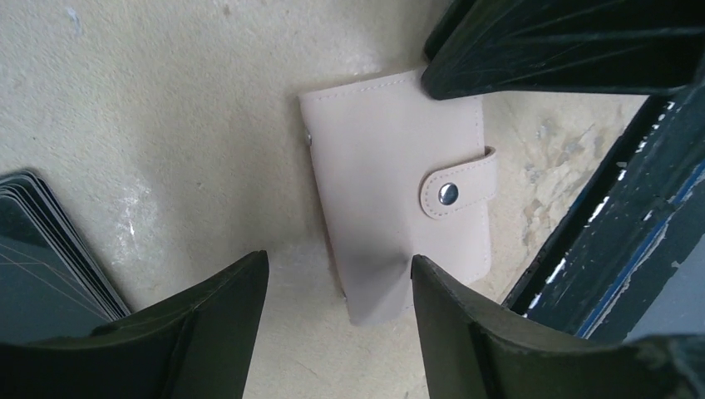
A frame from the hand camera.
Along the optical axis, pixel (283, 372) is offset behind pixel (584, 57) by 71 mm.
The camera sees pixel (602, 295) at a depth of 243 mm.
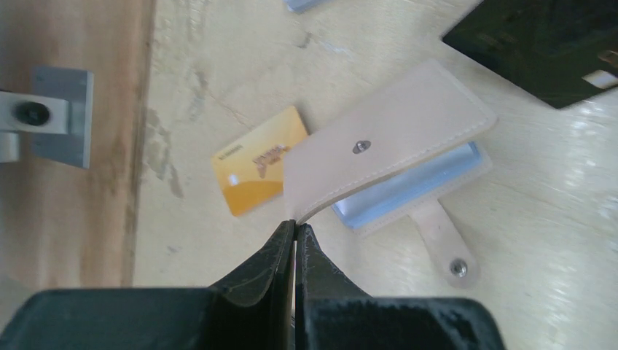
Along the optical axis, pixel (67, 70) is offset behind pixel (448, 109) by 190 mm.
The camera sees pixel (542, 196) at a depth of 185 mm.
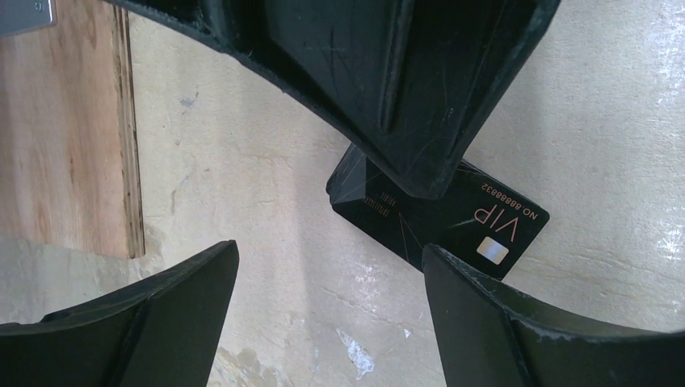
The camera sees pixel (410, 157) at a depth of 105 mm.
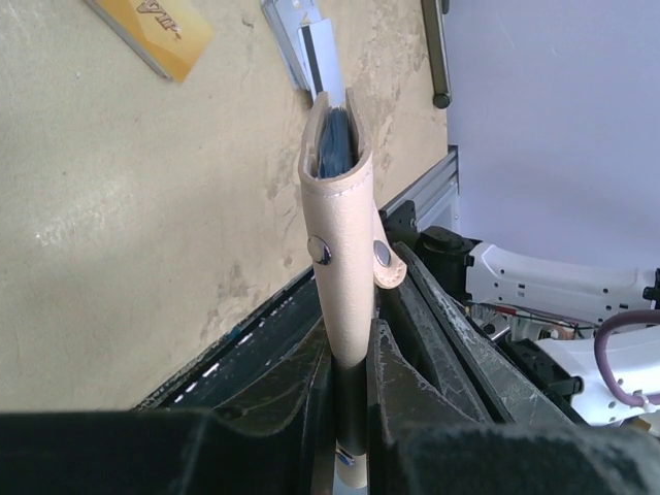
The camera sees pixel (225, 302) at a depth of 427 mm.
